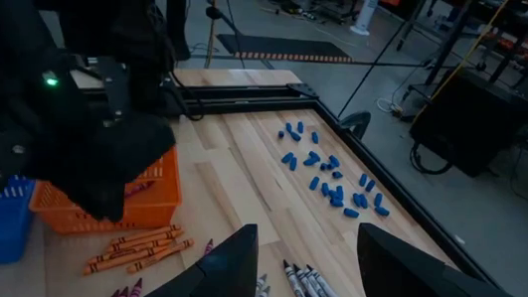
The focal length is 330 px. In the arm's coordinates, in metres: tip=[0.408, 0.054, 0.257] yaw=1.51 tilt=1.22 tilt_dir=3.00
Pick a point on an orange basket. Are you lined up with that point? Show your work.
Orange basket: at (151, 211)
Spot straight below the gripper: below the image
Gap right in the image ≈ -0.113 m
Gap up in the image ≈ 0.190 m
Image right, in the arm's axes = (cos(yaw), sin(yaw)) = (cos(1.51), sin(1.51)) = (0.061, 0.998)
Image up, in the arm's axes = (-sin(yaw), cos(yaw)) = (-0.998, 0.061)
Move = gap right · image right + gap up · image up = -0.113 · (0.061, 0.998) + 0.190 · (-0.998, 0.061) = (-0.197, -0.101) m
New position = tip + move = (0.408, 0.054) + (-0.197, -0.101) = (0.211, -0.047) m
Length of the move = √((-0.197)² + (-0.101)²) = 0.221 m
Lined up (within 0.02 m)? 0.221 ≥ 0.02, so no
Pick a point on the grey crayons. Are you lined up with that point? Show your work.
Grey crayons: at (316, 296)
Spot straight below the gripper: below the image
Gap right in the image ≈ 0.097 m
Gap up in the image ≈ 0.135 m
Image right, in the arm's axes = (cos(yaw), sin(yaw)) = (cos(1.51), sin(1.51)) = (0.061, 0.998)
Image up, in the arm's axes = (-sin(yaw), cos(yaw)) = (-0.998, 0.061)
Move = gap right · image right + gap up · image up = 0.097 · (0.061, 0.998) + 0.135 · (-0.998, 0.061) = (-0.129, 0.105) m
New position = tip + move = (0.408, 0.054) + (-0.129, 0.105) = (0.279, 0.159) m
Length of the move = √((-0.129)² + 0.105²) = 0.166 m
Lined up (within 0.02 m)? 0.166 ≥ 0.02, so no
